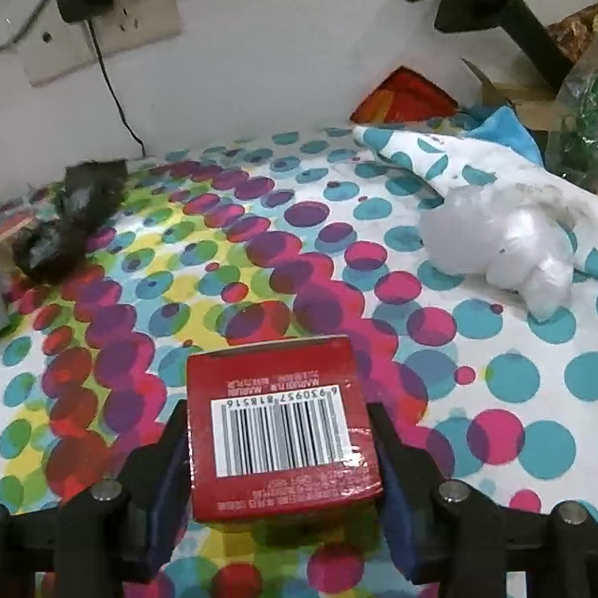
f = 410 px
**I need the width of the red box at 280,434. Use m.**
I'd estimate 0.042 m.

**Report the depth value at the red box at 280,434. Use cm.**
The camera is 9.0 cm from the red box at 280,434.

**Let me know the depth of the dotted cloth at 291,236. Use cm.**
24.2 cm, roughly.

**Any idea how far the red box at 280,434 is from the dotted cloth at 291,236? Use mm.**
Approximately 165 mm.

